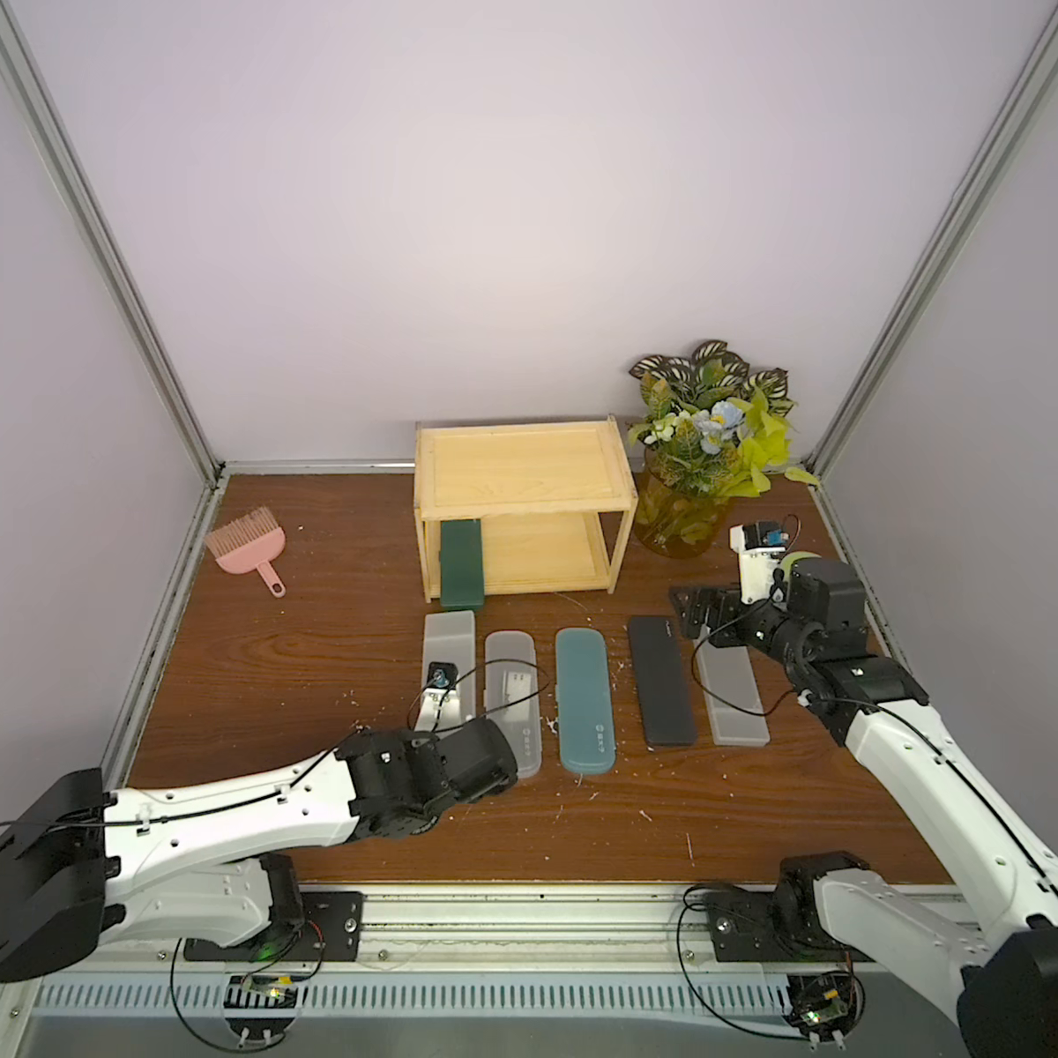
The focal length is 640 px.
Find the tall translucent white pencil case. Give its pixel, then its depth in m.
(737, 705), 0.701 m
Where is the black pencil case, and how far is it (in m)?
(667, 698), 0.925 m
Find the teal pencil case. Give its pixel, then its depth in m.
(588, 737), 0.880 m
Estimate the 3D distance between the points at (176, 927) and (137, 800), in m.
0.19
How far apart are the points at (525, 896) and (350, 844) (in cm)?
34.9
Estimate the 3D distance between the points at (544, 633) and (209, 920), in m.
0.57
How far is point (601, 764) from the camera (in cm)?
86.4
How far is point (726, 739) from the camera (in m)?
0.87
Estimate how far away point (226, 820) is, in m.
0.47
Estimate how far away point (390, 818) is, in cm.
53.6
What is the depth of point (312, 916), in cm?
75.4
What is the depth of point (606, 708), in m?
0.91
